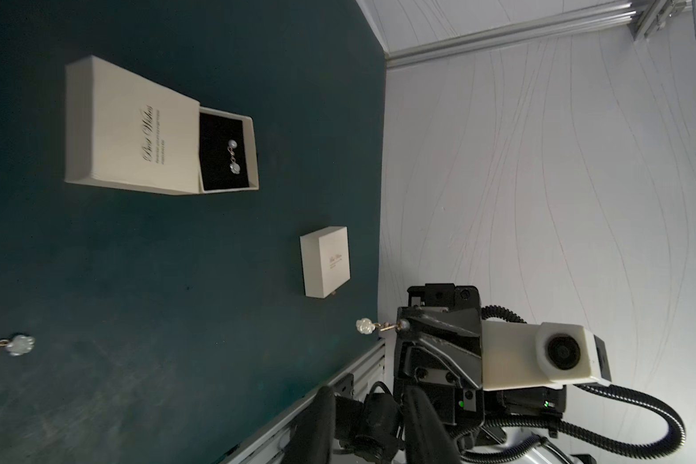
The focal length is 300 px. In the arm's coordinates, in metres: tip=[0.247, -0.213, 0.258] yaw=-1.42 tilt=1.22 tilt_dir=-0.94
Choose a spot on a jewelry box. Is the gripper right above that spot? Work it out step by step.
Jewelry box: pixel (130, 128)
Where the gripper would land: (14, 319)
Error right in the picture ≈ 0.047 m
Error up in the picture ≈ 0.122 m
Picture right, in the arm's axes = (cos(yaw), sin(yaw)) = (cos(-1.42), sin(-1.42)) = (0.150, -0.989)
Picture up, in the arm's axes = (-sin(yaw), cos(yaw)) = (0.989, 0.150)
Move = error right × picture right + error up × picture up = 0.047 × (0.150, -0.989) + 0.122 × (0.989, 0.150) = (0.128, -0.028) m
Goal = tip + move = (0.247, -0.213) + (0.128, -0.028) = (0.375, -0.241) m
Length of the move = √(0.128² + (-0.028)²) = 0.131 m
Lined up (within 0.02 m)? 0.131 ≥ 0.02, so no
